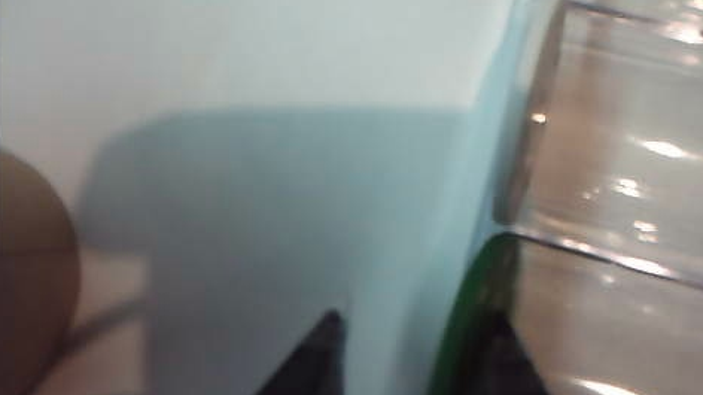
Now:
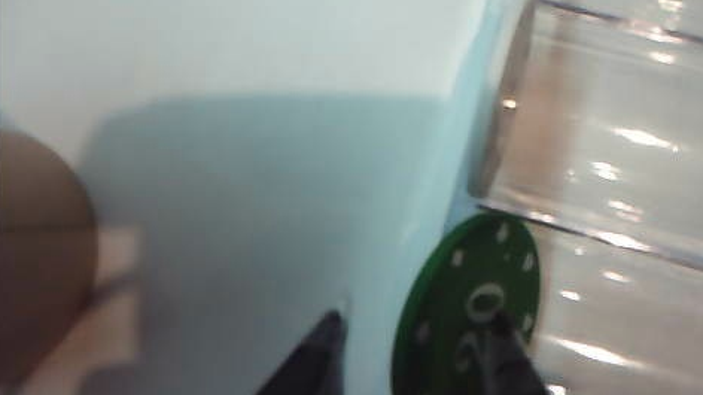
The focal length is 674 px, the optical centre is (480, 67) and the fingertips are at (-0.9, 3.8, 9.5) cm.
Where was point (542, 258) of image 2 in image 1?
[575, 291]
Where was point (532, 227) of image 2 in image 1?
[563, 256]
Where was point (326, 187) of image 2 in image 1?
[339, 208]
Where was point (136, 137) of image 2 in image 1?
[133, 158]
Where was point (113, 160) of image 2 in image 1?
[107, 182]
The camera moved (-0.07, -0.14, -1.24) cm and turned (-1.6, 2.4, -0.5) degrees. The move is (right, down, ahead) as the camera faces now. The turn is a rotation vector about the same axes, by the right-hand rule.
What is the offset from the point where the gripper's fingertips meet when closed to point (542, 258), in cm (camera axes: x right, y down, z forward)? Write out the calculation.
In image 1: (575, 291)
Lens distortion: small
Without the rotation = (575, 291) rotated by (1.6, -2.4, 0.5) degrees = (544, 270)
Shift in y = 270 − 258 = 12 px
Pixels from centre = 270 − 67 = 203 px
Depth = (focal length × move down − pixels from centre × move ahead) / shift = (674 × (-0.14) − 203 × (-1.24)) / 12 = (-94.36 − (-251.72)) / 12 = 157.36 / 12 = 13.1 cm
Right of the camera = (x − centre x) × depth / focal length = (542 − 480) × 13.1 / 674 = 1.2 cm
Down from the camera = (y − centre y) × depth / focal length = (258 − 67) × 13.1 / 674 = 3.7 cm
Offset = (right, down, depth) − fingertips = (1.2, 3.7, 13.1) − (-0.9, 3.8, 9.5) = (2.1, -0.1, 3.6) cm
Between the fingers? no
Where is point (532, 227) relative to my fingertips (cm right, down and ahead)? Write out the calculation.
In image 1: (563, 256)
Lens distortion: small
Without the rotation = (563, 256) rotated by (1.6, -2.4, 0.5) degrees = (532, 236)
Shift in y = 236 − 227 = 9 px, too small to triangulate
Depth ≈ 13.9 cm
Right of the camera = (x − centre x) × depth / focal length = (532 − 480) × 13.9 / 674 = 1.1 cm
Down from the camera = (y − centre y) × depth / focal length = (227 − 67) × 13.9 / 674 = 3.3 cm
Offset = (right, down, depth) − fingertips = (1.1, 3.3, 13.9) − (-0.9, 3.8, 9.5) = (2.0, -0.5, 4.4) cm
Between the fingers? no
